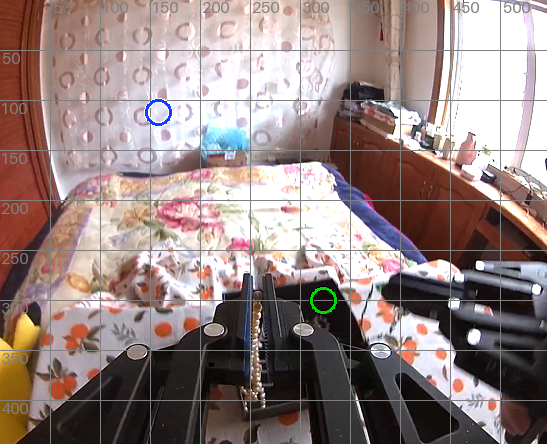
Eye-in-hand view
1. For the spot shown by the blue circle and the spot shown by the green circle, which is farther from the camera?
spot shown by the blue circle
